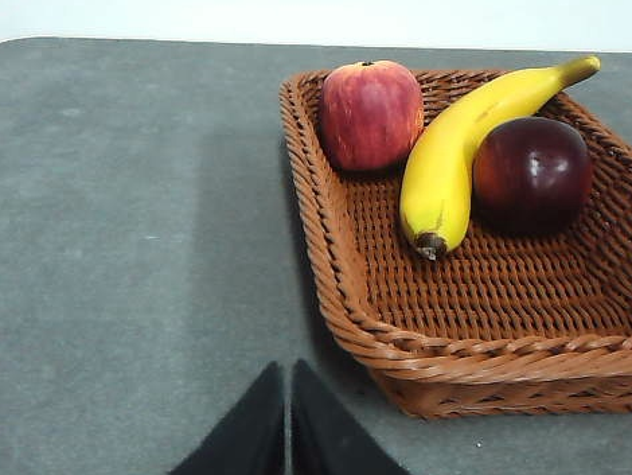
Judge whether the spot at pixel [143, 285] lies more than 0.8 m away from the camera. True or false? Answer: False.
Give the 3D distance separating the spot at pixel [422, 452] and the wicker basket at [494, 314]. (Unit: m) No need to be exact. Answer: Approximately 0.09 m.
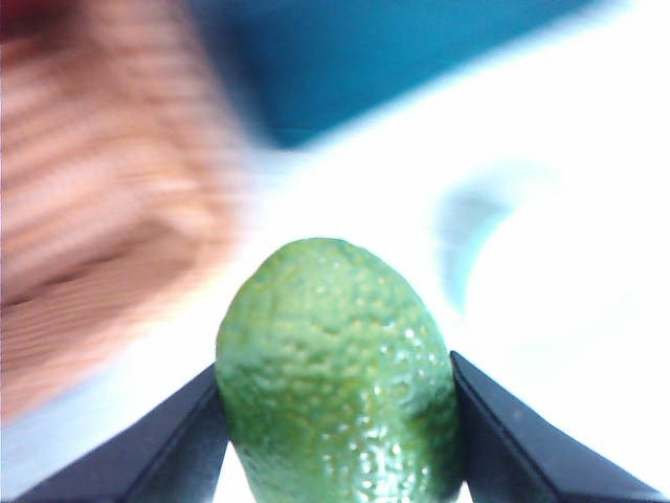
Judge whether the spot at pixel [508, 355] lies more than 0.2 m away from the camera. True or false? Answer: True.
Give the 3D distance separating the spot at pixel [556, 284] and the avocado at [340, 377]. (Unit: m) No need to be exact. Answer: Approximately 0.30 m.
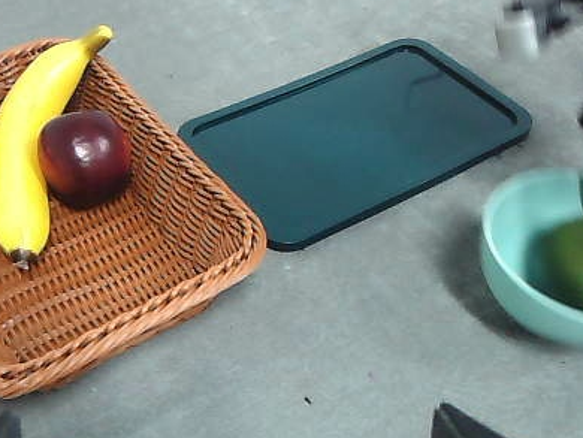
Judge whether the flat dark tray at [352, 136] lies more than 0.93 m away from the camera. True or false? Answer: False.
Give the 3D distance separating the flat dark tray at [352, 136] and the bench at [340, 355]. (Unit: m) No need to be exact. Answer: Approximately 0.21 m.
